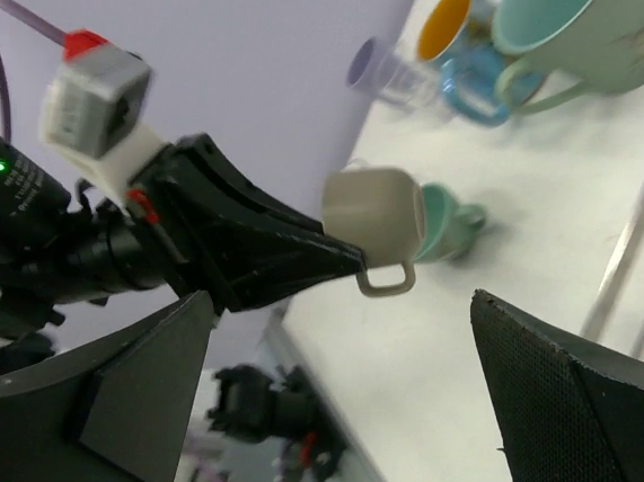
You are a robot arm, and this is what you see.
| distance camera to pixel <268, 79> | 77.9 centimetres |
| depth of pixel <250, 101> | 77.9 centimetres |
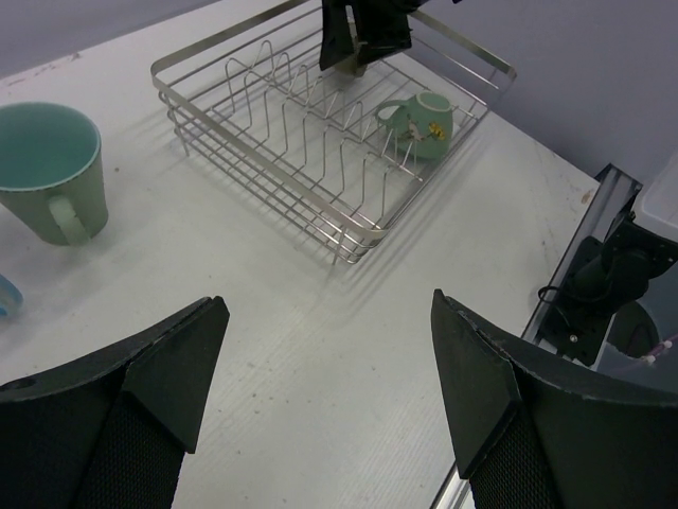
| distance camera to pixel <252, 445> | 36.7 centimetres |
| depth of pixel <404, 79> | 70.7 centimetres |
